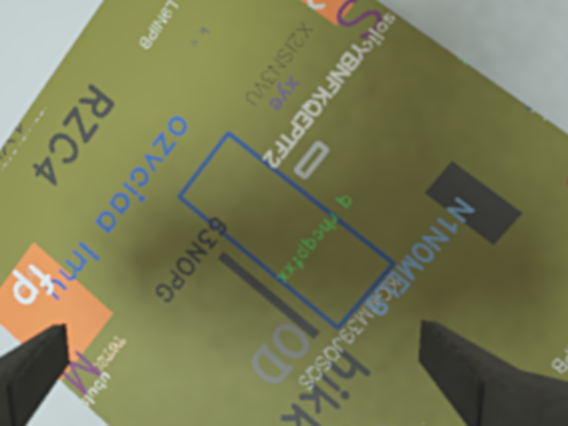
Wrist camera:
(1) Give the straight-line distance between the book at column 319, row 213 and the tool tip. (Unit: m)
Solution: 0.045 m
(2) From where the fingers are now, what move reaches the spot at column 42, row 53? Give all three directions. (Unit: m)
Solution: left 0.072 m, up 0.080 m, forward 0.063 m
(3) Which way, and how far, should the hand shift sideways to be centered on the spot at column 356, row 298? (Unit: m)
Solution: right 0.034 m
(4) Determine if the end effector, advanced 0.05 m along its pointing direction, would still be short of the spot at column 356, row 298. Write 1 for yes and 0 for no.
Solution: 0
